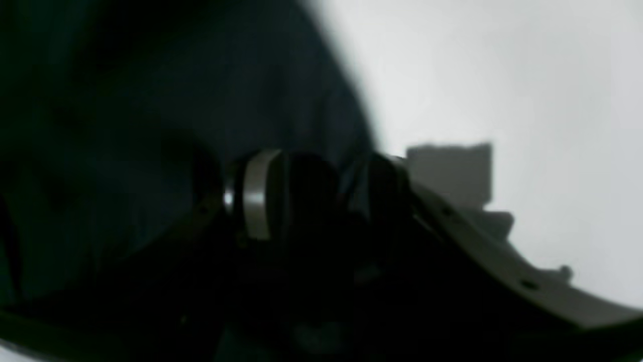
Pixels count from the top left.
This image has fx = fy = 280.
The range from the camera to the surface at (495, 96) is 141 mm.
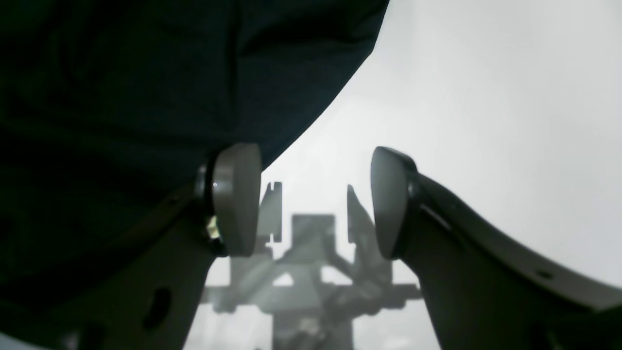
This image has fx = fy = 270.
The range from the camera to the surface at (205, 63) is 214 mm.
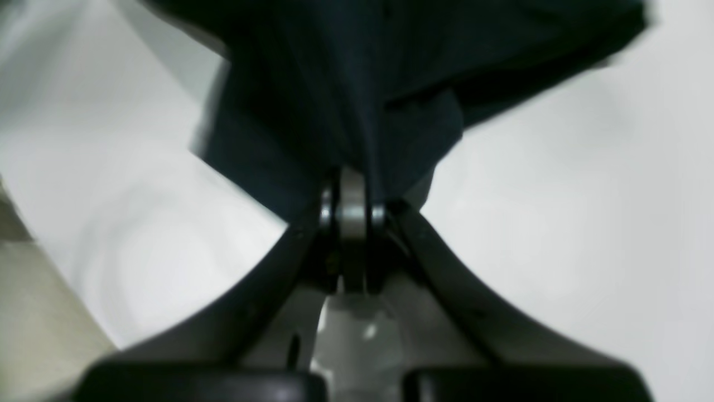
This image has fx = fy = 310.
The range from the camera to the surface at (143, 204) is 252 mm.
